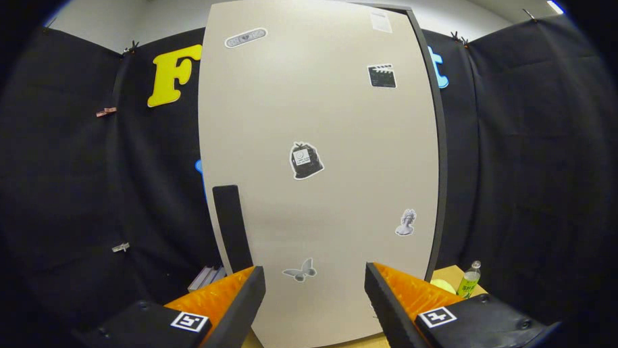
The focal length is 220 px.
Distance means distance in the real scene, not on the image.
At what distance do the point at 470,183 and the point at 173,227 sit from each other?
128.0cm

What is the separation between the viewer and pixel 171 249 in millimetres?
700

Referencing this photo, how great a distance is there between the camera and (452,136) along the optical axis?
0.814m

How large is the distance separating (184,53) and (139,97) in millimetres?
287

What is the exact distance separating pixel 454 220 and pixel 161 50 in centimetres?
163.2

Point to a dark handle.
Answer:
(232, 226)

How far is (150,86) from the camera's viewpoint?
690 mm

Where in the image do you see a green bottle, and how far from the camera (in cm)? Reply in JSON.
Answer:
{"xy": [469, 280], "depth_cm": 42.8}

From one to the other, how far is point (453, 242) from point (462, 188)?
1.033ft

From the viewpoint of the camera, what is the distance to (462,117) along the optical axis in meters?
0.801

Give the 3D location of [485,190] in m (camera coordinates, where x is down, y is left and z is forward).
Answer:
(0.087, -0.824, 0.794)

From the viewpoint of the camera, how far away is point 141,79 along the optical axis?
2.222 feet

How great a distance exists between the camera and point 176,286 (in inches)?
27.54

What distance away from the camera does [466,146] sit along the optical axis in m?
0.815

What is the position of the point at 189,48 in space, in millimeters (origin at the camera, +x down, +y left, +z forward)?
(-603, 504, 682)

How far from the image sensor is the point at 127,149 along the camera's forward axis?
2.185ft
